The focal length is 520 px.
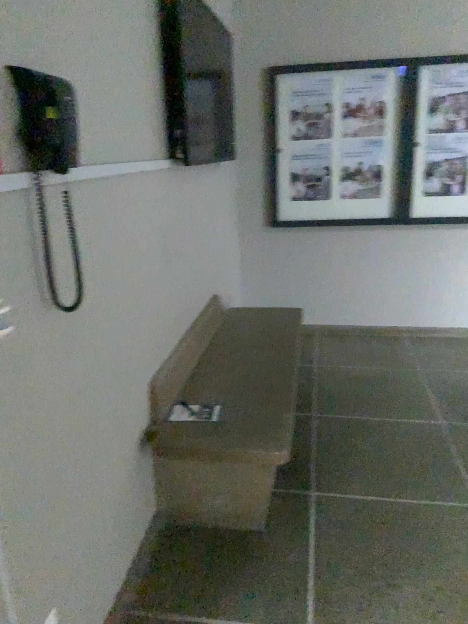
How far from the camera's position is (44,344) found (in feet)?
4.09

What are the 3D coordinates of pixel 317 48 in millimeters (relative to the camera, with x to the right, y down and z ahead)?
(585, -1787, 3623)

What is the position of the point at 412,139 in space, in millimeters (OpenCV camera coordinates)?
(1275, -1184, 3703)

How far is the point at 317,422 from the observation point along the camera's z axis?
112 inches

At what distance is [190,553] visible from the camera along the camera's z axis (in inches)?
76.8

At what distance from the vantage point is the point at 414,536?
2000mm

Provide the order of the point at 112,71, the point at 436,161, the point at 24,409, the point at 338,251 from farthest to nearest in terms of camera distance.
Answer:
the point at 338,251 > the point at 436,161 > the point at 112,71 > the point at 24,409

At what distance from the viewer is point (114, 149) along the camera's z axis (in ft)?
5.50

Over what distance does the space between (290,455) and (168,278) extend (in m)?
1.06

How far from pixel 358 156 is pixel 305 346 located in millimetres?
1454

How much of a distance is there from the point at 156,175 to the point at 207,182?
1015mm

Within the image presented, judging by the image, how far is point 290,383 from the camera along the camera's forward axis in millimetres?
2330

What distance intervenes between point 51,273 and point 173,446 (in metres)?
0.89

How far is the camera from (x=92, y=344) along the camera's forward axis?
1526 mm

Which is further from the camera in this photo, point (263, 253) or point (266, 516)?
point (263, 253)

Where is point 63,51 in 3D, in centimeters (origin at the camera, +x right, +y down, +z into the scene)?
(-43, -64, 132)

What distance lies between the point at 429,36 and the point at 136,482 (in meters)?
3.38

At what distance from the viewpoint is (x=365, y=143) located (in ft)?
12.3

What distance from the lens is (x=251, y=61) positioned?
371 centimetres

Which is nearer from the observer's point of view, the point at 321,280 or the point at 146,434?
the point at 146,434

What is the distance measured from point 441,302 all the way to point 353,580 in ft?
8.72

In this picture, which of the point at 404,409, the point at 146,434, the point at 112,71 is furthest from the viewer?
the point at 404,409

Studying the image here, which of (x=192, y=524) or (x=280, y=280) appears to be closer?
(x=192, y=524)
